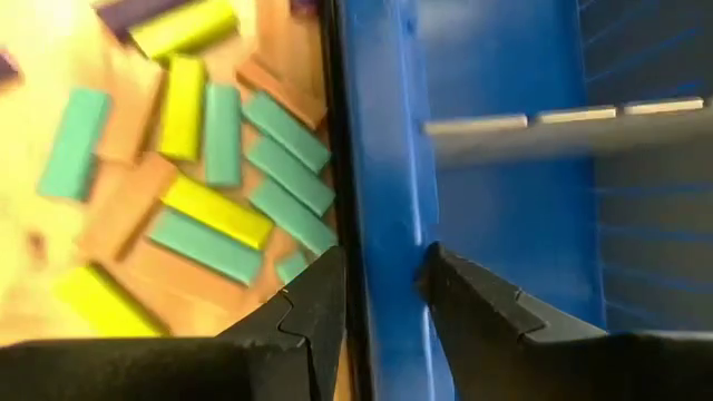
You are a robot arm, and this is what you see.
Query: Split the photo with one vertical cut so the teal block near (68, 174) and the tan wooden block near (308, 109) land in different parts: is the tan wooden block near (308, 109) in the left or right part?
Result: right
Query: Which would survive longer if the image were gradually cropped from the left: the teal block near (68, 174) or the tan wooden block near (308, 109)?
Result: the tan wooden block
